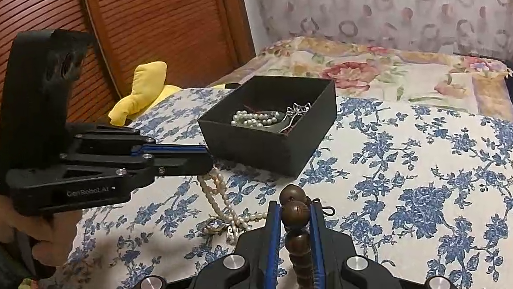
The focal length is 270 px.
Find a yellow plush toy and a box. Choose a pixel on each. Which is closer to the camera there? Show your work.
Yellow plush toy: at (149, 89), depth ≈ 69.7 cm
Box: at (283, 154), depth ≈ 27.0 cm
Compare the depths: 27.0 < 69.7
Answer: box
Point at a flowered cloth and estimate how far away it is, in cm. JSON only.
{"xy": [362, 71], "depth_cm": 114.5}
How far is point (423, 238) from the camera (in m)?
0.199
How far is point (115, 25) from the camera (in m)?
0.755
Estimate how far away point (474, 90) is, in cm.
88.2
